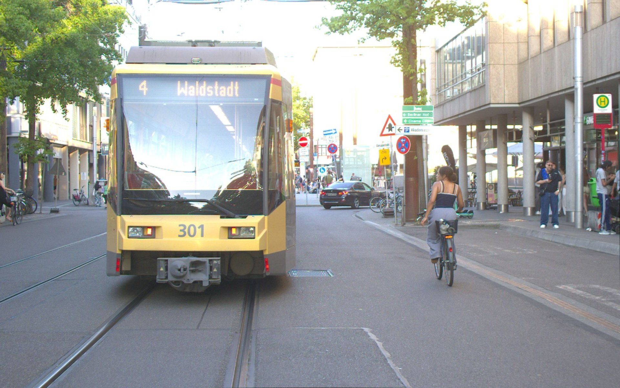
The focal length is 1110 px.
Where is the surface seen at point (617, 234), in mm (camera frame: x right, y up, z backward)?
(7324, -1034, -26199)

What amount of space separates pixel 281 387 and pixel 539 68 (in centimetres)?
2989

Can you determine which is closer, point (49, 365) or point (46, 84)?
point (49, 365)

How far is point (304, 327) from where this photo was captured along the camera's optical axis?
11519 mm

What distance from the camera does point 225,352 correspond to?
991 centimetres

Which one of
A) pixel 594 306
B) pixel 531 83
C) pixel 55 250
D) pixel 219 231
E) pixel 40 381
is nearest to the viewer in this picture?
pixel 40 381

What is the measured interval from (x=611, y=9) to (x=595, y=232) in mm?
6325

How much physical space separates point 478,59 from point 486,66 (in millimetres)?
1758

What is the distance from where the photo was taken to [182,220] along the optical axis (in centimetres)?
1307

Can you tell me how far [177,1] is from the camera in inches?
1558

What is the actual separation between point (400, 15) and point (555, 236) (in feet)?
31.6

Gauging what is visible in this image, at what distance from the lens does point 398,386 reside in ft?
27.2

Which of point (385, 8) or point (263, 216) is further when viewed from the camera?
point (385, 8)

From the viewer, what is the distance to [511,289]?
16.0m

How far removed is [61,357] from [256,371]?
191cm

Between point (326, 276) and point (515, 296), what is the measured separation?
366 centimetres

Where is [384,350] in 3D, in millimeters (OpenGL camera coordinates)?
(689, -1444, -10006)

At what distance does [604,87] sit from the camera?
30157mm

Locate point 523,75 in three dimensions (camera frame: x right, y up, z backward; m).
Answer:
(7.44, 3.91, -38.17)

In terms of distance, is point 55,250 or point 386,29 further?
point 386,29

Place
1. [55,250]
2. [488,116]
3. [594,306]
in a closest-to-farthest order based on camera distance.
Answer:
[594,306]
[55,250]
[488,116]

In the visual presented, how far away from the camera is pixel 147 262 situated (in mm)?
13979

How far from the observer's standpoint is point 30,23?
113ft
